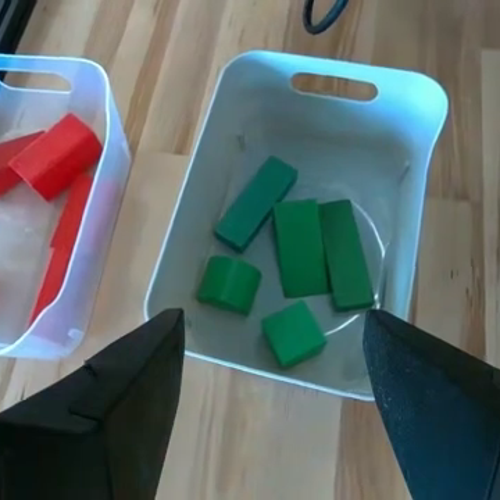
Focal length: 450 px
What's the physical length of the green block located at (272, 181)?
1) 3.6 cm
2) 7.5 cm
2
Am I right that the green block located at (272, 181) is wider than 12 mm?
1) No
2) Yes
2
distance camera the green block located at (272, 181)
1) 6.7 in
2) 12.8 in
2
